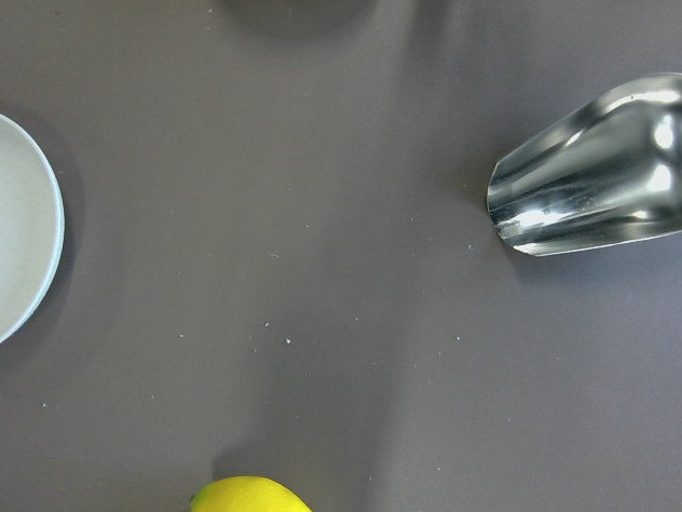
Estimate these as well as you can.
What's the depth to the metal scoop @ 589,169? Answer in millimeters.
306 millimeters
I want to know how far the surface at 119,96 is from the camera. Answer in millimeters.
394 millimeters
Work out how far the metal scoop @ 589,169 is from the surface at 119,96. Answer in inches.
13.7 inches
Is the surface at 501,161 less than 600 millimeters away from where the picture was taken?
Yes
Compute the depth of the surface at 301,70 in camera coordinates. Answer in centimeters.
37.3 centimeters
